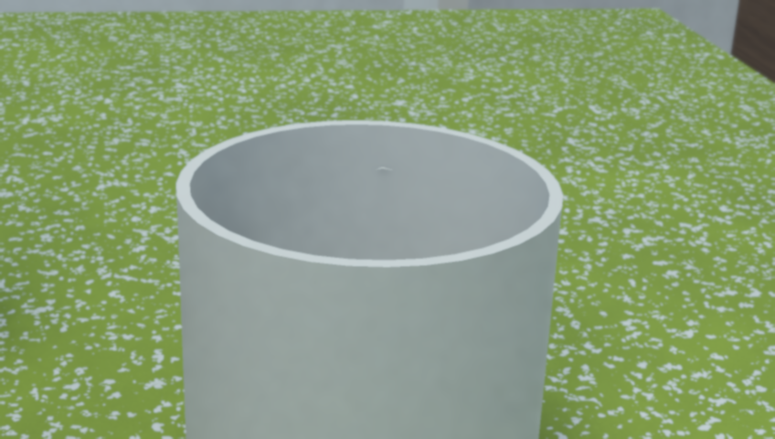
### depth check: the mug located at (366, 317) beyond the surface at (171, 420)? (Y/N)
N

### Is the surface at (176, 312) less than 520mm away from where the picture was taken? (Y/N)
Y

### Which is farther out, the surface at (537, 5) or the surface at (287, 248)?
In terms of distance to the camera, between the surface at (537, 5) and the surface at (287, 248) the larger belongs to the surface at (537, 5).

